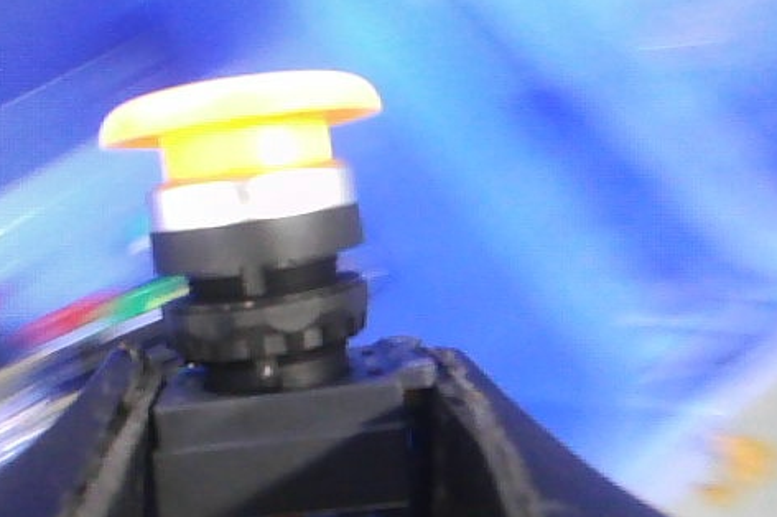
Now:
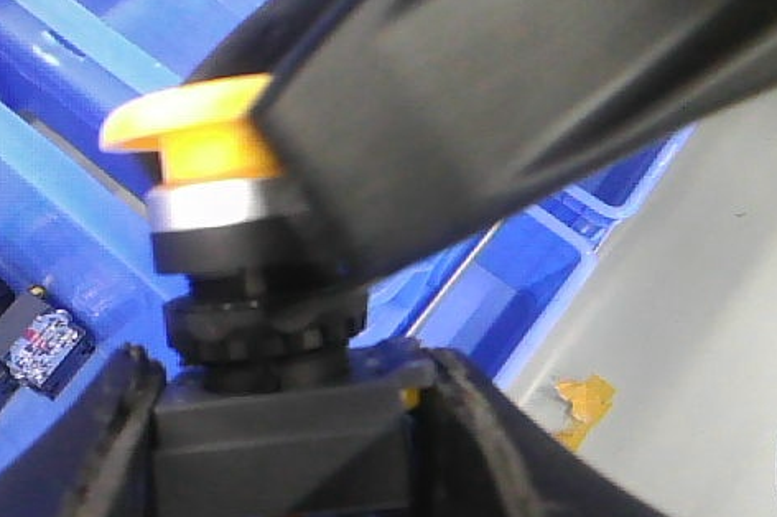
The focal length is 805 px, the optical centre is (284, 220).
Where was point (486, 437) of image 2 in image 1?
on the gripper
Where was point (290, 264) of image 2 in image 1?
moved
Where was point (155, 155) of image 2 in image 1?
moved
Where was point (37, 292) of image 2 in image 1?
hidden
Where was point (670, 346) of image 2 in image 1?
out of view
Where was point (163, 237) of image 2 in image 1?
moved
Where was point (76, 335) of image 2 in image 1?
hidden
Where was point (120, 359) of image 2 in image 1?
on the gripper
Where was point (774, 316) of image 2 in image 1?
out of view
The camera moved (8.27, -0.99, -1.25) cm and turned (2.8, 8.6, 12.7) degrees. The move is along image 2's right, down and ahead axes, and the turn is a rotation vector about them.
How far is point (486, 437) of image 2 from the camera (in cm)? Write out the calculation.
Same point in image 1: it moves with the camera, so can't triangulate
Depth ≈ 9.3 cm
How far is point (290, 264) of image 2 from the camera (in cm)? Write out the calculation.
Same point in image 1: it moved, so can't triangulate
Depth ≈ 10.6 cm
